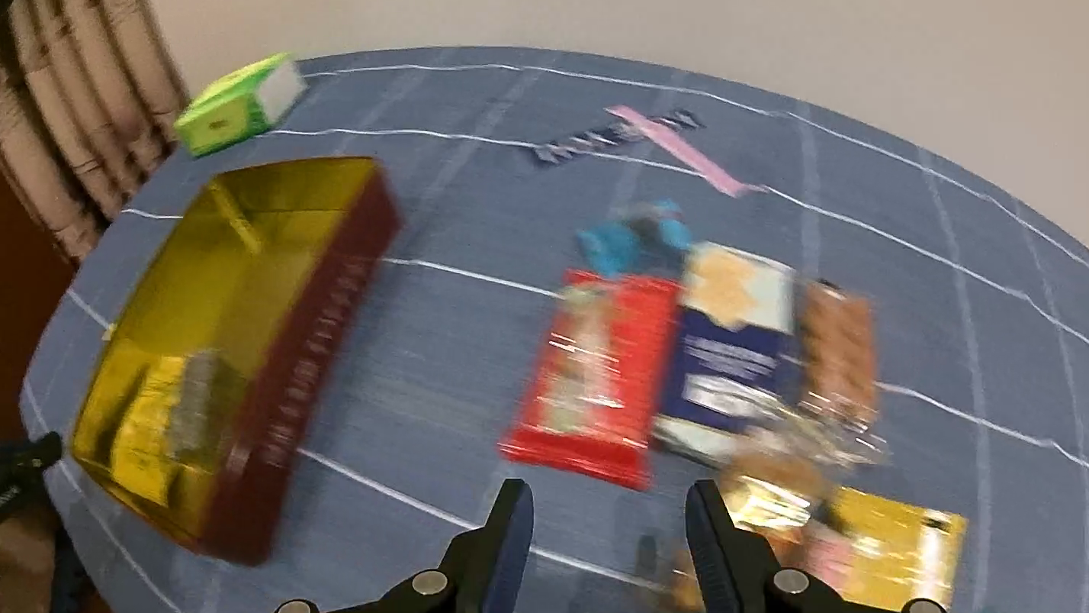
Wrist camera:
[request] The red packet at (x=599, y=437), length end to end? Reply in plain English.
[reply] around 9.1 cm
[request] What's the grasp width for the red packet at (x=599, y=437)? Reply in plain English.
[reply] About 5.5 cm, judging by the image.
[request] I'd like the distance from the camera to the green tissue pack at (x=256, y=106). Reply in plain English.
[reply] The camera is 31.9 cm from the green tissue pack at (x=256, y=106).
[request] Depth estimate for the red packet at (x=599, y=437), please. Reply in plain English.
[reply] The depth is 19.4 cm.
